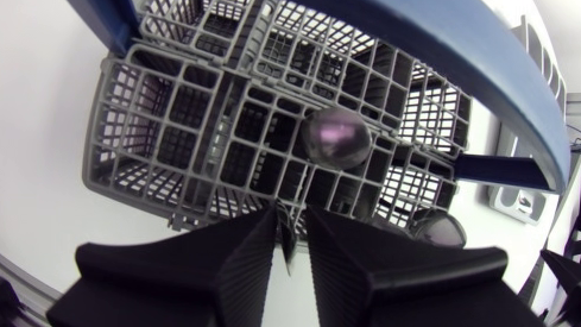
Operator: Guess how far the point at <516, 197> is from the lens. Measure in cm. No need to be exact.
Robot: Somewhere near 34 centimeters.
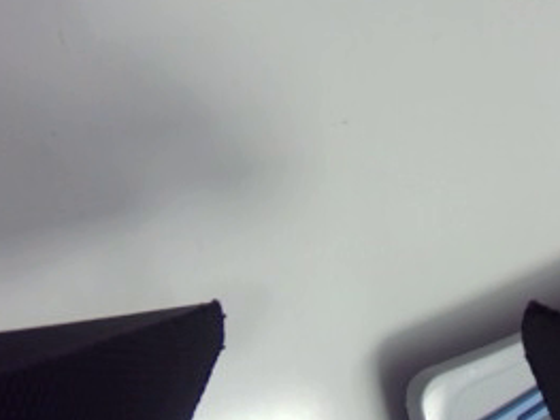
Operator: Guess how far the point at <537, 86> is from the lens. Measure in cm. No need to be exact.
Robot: Somewhere near 27 centimeters.
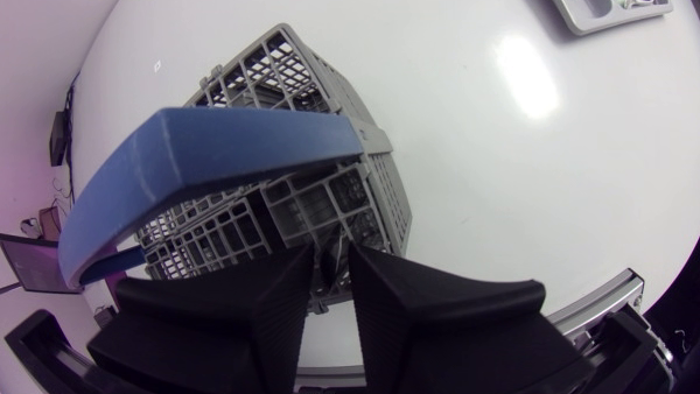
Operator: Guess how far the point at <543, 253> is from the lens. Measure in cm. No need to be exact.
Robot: Somewhere near 20 centimeters.
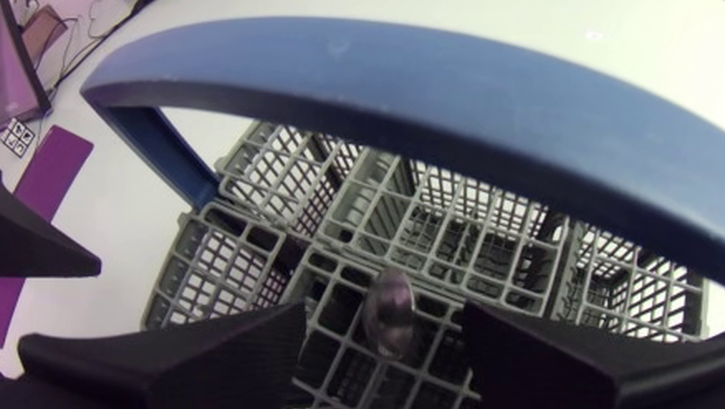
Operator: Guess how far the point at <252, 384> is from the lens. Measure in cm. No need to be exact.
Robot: Somewhere near 8 centimeters.
